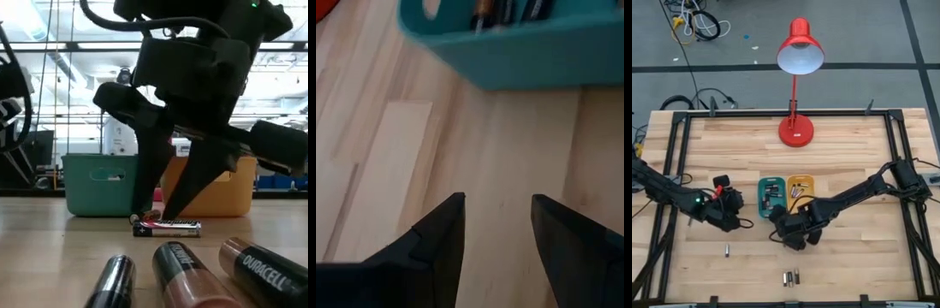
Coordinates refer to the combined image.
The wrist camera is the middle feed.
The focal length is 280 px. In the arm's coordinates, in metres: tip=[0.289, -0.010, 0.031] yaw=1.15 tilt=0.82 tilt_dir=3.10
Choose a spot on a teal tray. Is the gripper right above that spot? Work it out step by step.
Teal tray: pixel (555, 43)
Where the gripper would land: (520, 220)
Error right in the picture ≈ 0.032 m
Error up in the picture ≈ 0.057 m
Picture right, in the arm's axes = (cos(yaw), sin(yaw)) = (cos(1.15), sin(1.15)) = (0.408, 0.913)
Picture up, in the arm's axes = (-sin(yaw), cos(yaw)) = (-0.913, 0.408)
Move = error right × picture right + error up × picture up = 0.032 × (0.408, 0.913) + 0.057 × (-0.913, 0.408) = (-0.039, 0.052) m
Goal = tip + move = (0.289, -0.010) + (-0.039, 0.052) = (0.250, 0.042) m
Distance to move = √((-0.039)² + 0.052²) = 0.065 m
Lined up (within 0.02 m)? 0.065 ≥ 0.02, so no
